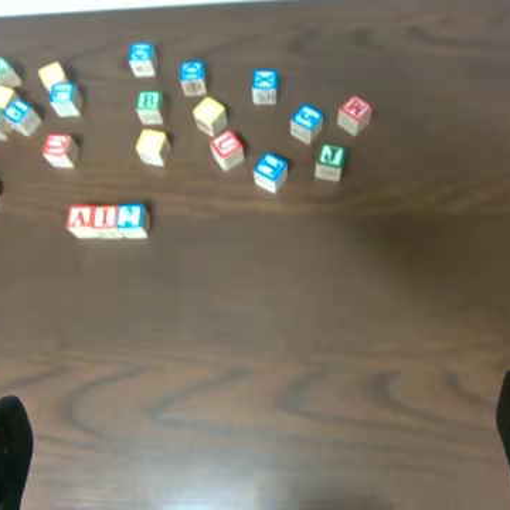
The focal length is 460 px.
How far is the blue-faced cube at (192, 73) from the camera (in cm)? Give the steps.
Real span ≈ 4.3 cm
Edge pixels: (191, 61), (194, 95)
Span in the image = √((194 − 191)² + (95 − 61)²) = 34 px
Distance = focal length × real span ÷ span in the image = 460 × 4.3 ÷ 34 = 58.2 cm
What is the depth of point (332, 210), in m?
0.548
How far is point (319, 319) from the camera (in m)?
0.504
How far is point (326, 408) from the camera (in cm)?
47.1
